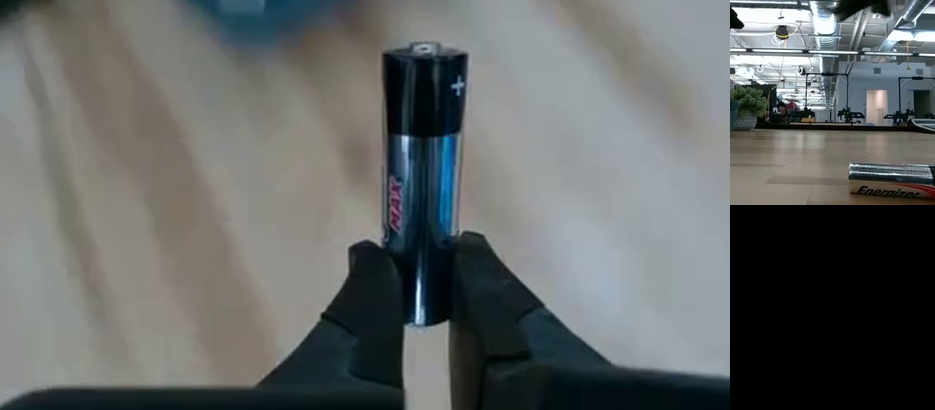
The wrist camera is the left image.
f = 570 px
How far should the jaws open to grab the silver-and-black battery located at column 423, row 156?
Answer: 0.5 in
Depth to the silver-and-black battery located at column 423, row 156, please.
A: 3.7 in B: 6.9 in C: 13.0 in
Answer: A
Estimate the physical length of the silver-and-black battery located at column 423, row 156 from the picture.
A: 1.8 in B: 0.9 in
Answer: A
